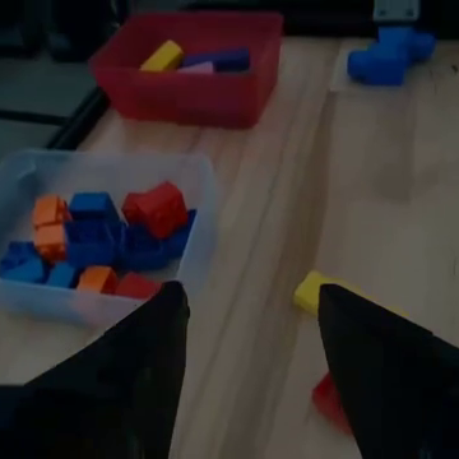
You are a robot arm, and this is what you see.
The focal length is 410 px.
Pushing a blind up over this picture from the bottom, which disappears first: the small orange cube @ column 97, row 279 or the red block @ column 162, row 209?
the small orange cube

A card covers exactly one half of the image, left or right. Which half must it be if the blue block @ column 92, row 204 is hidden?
left

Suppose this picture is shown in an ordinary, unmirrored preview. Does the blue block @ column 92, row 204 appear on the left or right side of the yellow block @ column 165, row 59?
left

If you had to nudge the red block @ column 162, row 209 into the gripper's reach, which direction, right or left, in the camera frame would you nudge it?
right

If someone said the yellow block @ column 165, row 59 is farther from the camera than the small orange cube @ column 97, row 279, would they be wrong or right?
right

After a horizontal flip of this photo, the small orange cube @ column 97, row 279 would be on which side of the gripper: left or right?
right

